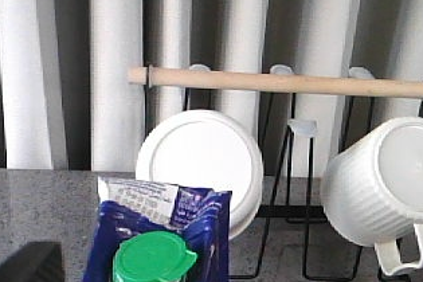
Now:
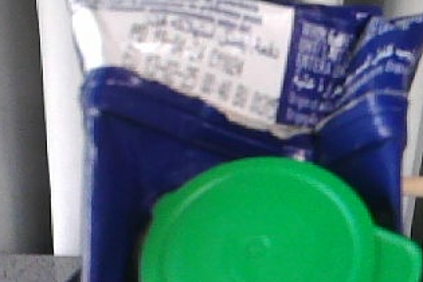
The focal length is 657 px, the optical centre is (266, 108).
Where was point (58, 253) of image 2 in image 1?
[11, 166]
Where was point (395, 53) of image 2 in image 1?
moved
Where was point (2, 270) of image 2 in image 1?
out of view
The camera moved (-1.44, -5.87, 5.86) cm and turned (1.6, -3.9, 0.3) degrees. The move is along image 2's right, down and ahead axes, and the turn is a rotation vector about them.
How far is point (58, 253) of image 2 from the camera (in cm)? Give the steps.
Same point in image 1: (11, 166)
Lens distortion: small
Without the rotation = (11, 166) rotated by (-1.6, 3.9, -0.3) degrees = (61, 184)
Shift in y = 184 - 253 = -69 px
Pixels from centre = 184 - 108 = 76 px
Depth = (focal length * move down - pixels from centre * move ahead) / shift = (657 * (-5.87) - 76 * 5.86) / (-69) = (-3856.59 - 445.36) / (-69) = -4301.95 / (-69) = 62.3 cm
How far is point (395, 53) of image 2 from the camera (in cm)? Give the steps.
Same point in image 1: it moved, so can't triangulate
Depth: about 9.0 cm
